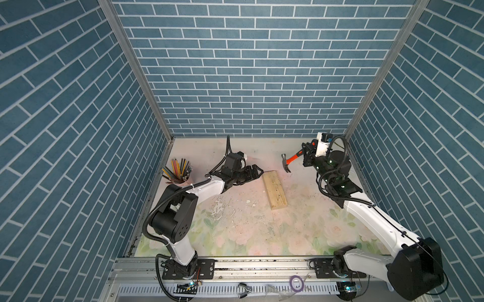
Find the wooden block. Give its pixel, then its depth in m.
(274, 190), 0.944 m
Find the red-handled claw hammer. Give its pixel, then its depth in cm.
(285, 161), 91.8 cm
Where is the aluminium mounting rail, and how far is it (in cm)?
(235, 280), 72.9 cm
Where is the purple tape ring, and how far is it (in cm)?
(295, 276), 73.9 cm
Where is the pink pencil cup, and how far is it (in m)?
(176, 181), 0.865 m
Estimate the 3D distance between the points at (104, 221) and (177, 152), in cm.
54.2
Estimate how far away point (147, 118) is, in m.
1.025
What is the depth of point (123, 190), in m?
0.808
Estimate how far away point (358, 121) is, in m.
1.148
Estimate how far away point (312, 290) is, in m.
0.715
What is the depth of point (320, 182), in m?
0.637
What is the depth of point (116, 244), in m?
0.772
